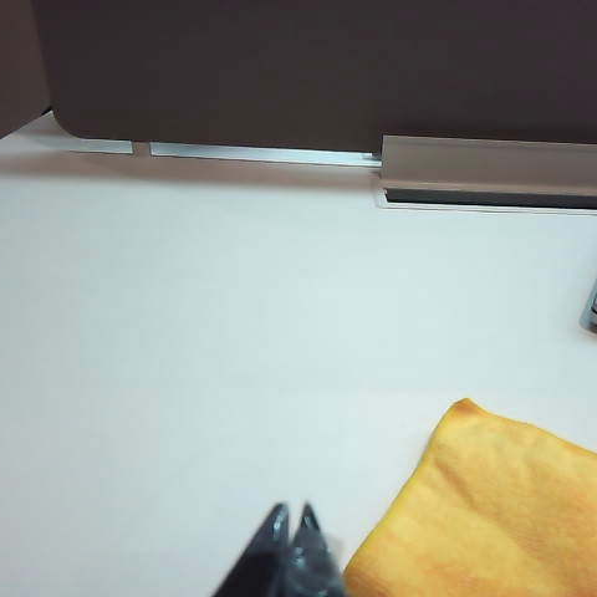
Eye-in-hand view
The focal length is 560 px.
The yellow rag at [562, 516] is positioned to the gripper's right.
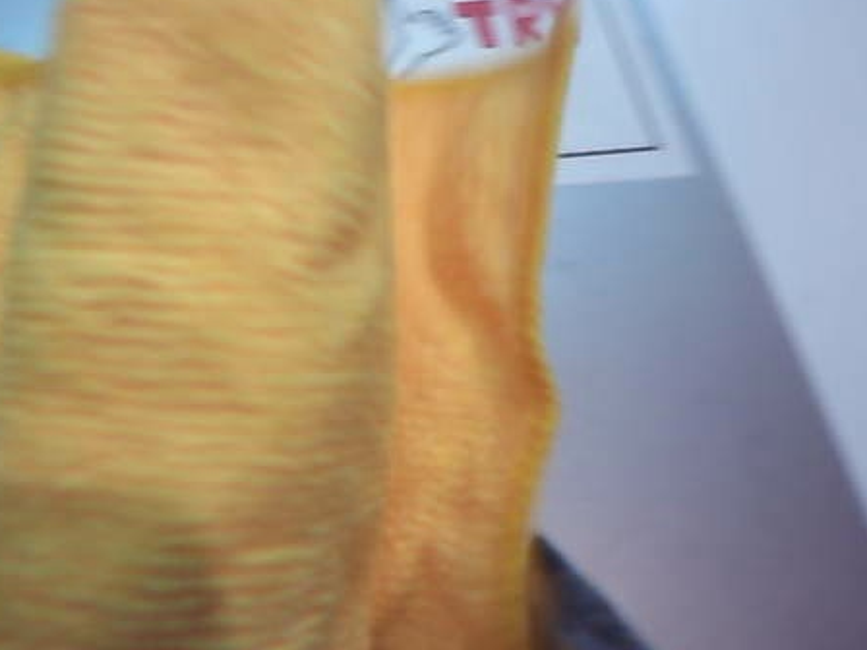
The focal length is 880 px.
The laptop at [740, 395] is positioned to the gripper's right.
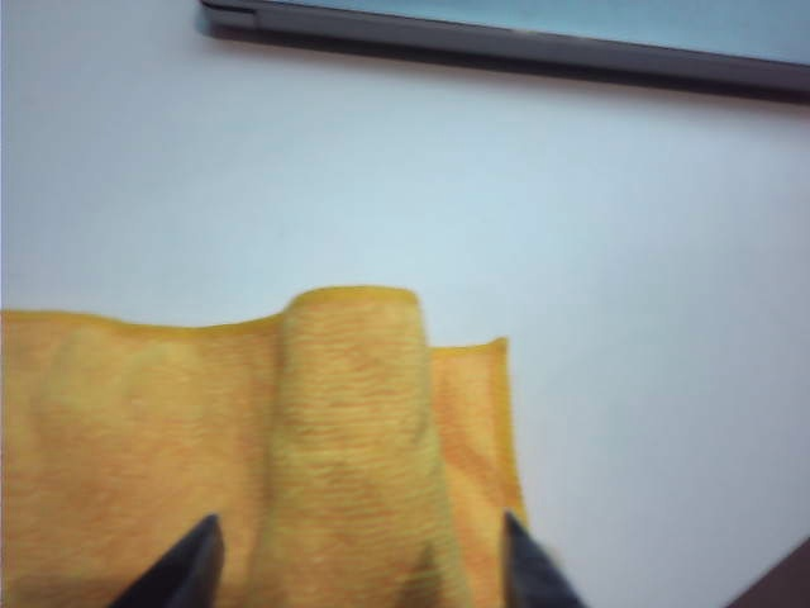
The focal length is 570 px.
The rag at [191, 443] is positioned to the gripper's left.
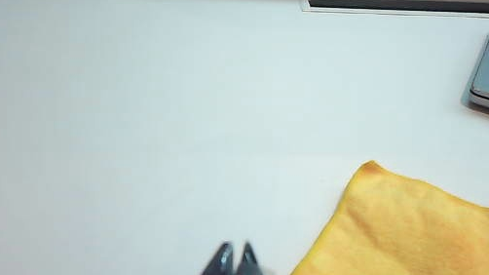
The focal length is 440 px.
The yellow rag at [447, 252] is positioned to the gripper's right.
